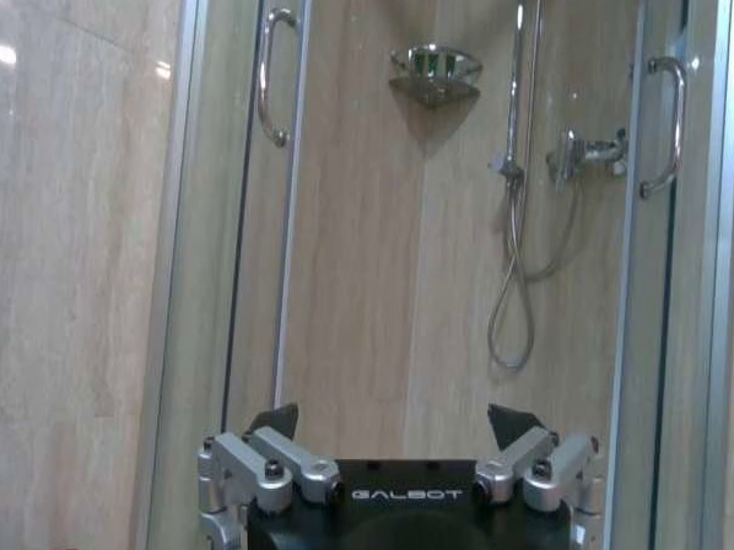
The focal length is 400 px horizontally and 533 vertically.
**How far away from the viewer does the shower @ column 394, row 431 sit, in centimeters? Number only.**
139.2

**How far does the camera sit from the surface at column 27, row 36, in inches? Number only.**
30.9

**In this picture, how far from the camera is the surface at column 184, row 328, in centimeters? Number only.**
93.2

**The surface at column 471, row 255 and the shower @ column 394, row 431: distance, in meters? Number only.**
0.527

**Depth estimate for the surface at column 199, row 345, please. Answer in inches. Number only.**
37.8

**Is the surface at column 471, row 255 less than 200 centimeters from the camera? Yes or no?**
yes

